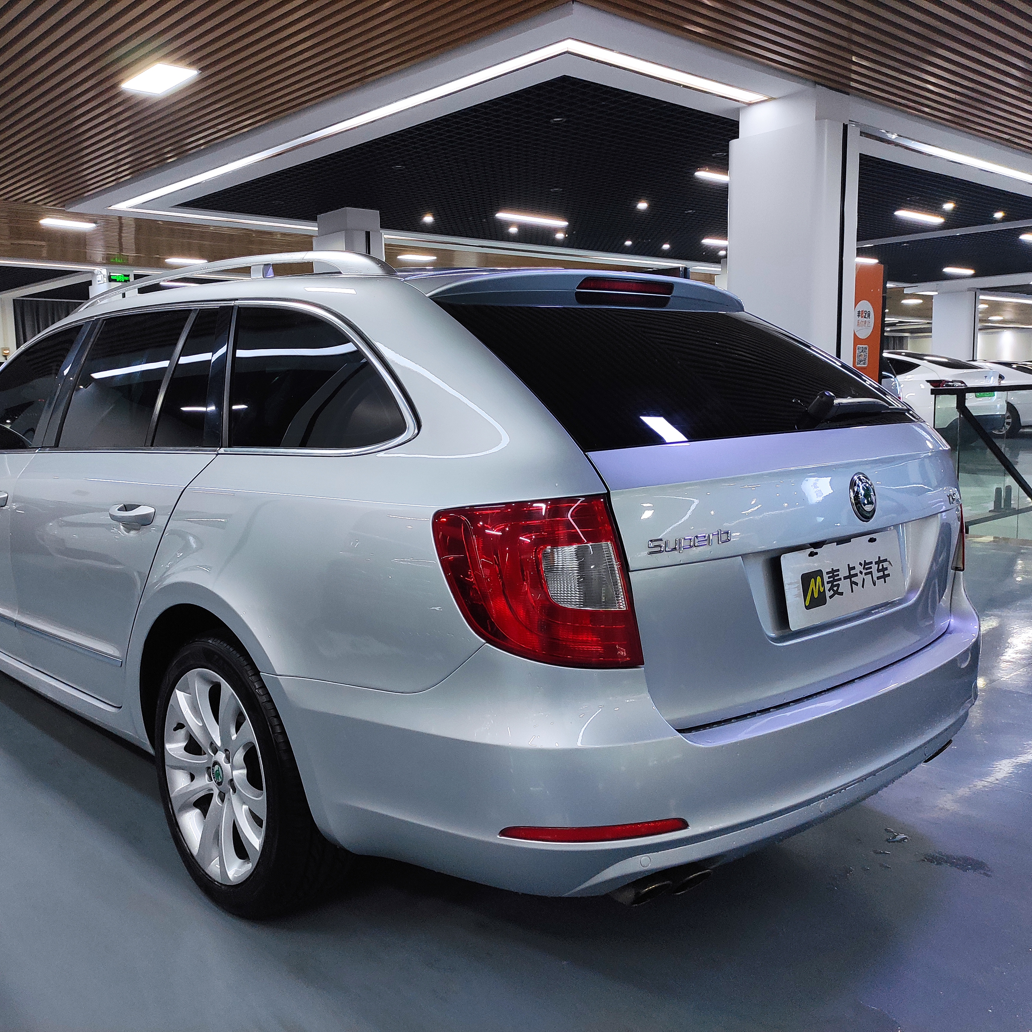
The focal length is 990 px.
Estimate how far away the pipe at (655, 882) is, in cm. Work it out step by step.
Endpoints: (612, 898), (711, 871)
Real size ≈ 18.0 cm
Apparent size = √((711 - 612)² + (898 - 871)²) = 103 px
Distance from the camera = focal length × real size / apparent size = 990 × 18.0 / 103 = 173.0 cm
